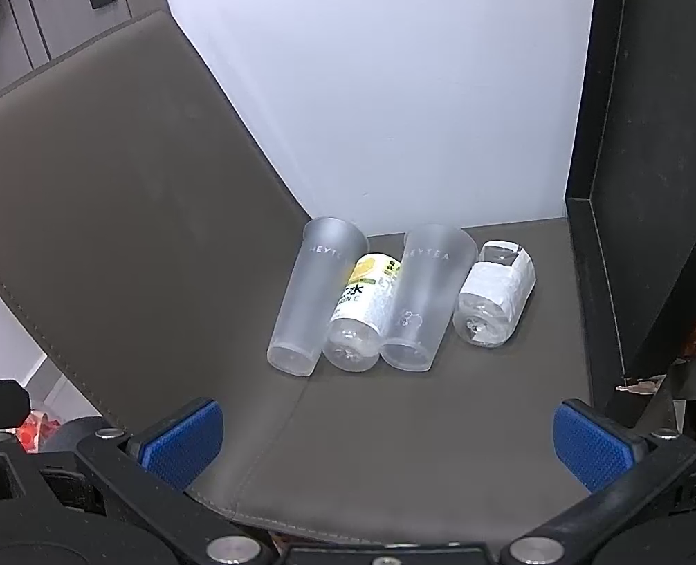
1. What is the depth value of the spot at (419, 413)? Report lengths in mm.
roughly 465mm
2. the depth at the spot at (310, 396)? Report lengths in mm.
roughly 497mm
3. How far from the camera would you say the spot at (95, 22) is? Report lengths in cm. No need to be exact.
roughly 62cm
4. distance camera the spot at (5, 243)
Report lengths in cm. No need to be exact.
roughly 30cm
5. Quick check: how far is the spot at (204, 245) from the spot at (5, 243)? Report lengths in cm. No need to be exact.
roughly 23cm
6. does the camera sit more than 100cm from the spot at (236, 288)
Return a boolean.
false
